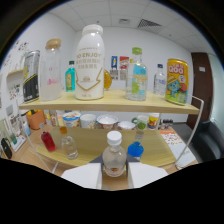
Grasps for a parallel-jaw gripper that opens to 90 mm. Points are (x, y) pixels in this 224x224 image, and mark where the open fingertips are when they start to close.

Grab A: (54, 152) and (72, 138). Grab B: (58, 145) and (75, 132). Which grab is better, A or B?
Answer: B

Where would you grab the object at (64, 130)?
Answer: [[59, 144], [73, 132]]

